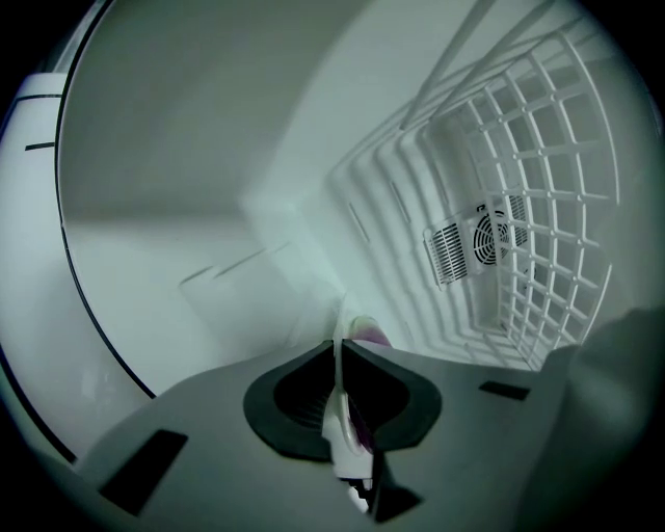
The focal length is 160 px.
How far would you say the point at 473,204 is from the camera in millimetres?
164

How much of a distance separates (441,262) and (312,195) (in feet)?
0.67

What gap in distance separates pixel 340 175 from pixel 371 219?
0.07 meters

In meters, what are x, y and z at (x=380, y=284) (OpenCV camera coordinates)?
(0.069, 0.029, 0.228)

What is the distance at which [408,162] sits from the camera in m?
0.16

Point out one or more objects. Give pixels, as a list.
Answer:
- fan vent (487, 241)
- eggplant (367, 335)

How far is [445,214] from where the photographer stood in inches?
7.06

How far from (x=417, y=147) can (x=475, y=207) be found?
0.371ft

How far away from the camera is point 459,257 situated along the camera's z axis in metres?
0.20

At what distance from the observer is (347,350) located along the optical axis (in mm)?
91

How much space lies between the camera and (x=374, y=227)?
7.85 inches

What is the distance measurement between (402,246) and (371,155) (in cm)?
12.4

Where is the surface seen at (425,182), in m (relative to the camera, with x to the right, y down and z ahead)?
(0.115, -0.105, 0.169)

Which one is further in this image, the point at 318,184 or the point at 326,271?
the point at 326,271

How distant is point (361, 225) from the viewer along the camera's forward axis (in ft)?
0.66

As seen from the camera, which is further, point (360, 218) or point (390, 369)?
point (360, 218)

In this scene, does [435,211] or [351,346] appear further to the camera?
[435,211]

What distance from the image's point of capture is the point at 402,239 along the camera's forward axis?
20.1cm
